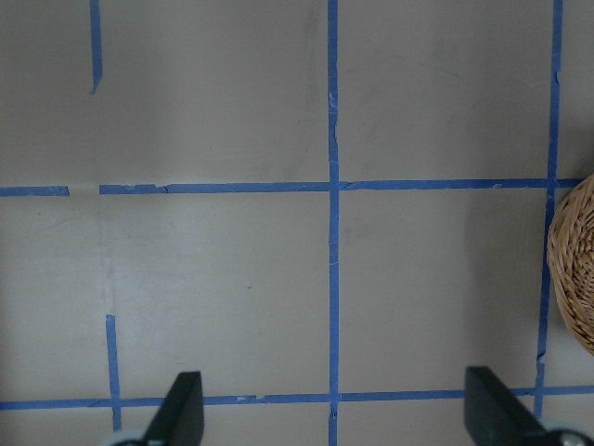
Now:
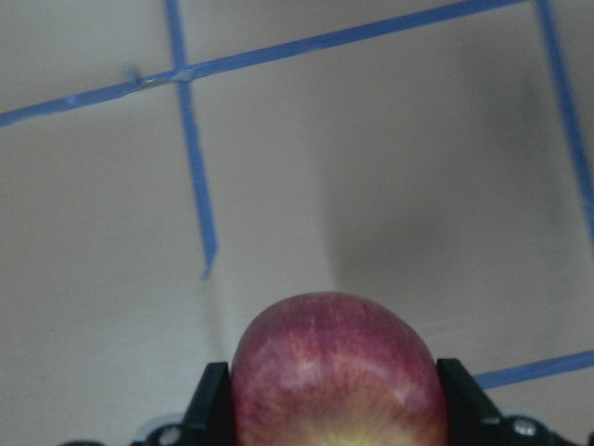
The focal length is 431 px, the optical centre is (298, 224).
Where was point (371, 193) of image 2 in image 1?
[204, 61]
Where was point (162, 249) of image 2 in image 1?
[66, 70]
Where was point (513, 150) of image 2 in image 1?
[296, 53]
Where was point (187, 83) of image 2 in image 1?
out of view
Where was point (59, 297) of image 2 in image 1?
out of view
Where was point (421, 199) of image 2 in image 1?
[234, 72]
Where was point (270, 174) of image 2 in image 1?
[142, 35]
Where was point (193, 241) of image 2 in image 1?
[86, 68]
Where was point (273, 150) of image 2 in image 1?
[146, 19]
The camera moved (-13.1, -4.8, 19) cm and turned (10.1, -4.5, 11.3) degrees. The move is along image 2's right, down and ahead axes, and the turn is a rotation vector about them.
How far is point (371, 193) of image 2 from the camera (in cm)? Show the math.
Match in image 1: (204, 61)
Lens distortion: small
With the camera's turn undone = (204, 61) rotated by (-10.1, 4.5, -11.3) degrees = (221, 161)
Parallax in x = 221 - 371 = -150 px
Pixels from centre = 221 - 298 = -77 px
Depth = (focal length * move right - pixels from centre * move ahead) / parallax = (431 * (-13.1) - (-77) * 19) / (-150) = (-5646.1 - (-1463)) / (-150) = -4183.1 / (-150) = 27.9 cm
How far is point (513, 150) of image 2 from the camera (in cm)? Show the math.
Match in image 1: (296, 53)
Lens distortion: small
With the camera's turn undone = (296, 53) rotated by (-10.1, 4.5, -11.3) degrees = (304, 136)
Parallax in x = 304 - 513 = -209 px
Pixels from centre = 304 - 298 = 6 px
Depth = (focal length * move right - pixels from centre * move ahead) / parallax = (431 * (-13.1) - 6 * 19) / (-209) = (-5646.1 - 114) / (-209) = -5760.1 / (-209) = 27.6 cm
